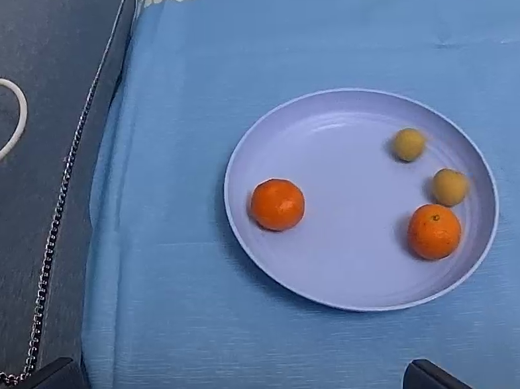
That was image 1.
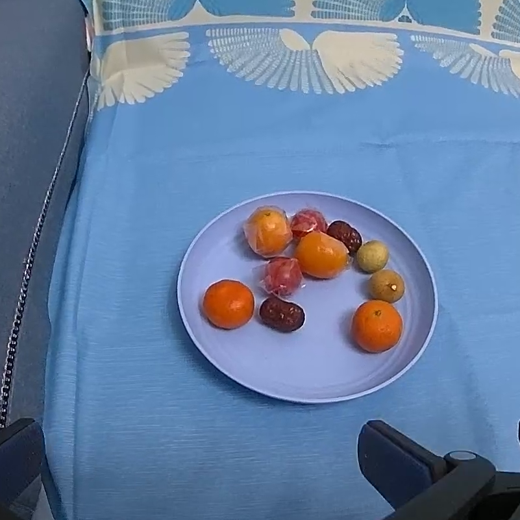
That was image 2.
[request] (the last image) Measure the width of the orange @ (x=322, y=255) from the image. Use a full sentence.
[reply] Edge to edge, the orange @ (x=322, y=255) spans 43 mm.
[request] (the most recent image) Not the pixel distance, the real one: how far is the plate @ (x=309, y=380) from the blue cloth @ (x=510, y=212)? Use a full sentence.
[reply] The estimated distance from the blue cloth @ (x=510, y=212) to the plate @ (x=309, y=380) is 285 mm.
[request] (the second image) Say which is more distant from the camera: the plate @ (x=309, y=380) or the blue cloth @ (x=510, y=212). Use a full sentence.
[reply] Measured from the camera, the farther of the plate @ (x=309, y=380) and the blue cloth @ (x=510, y=212) is the blue cloth.
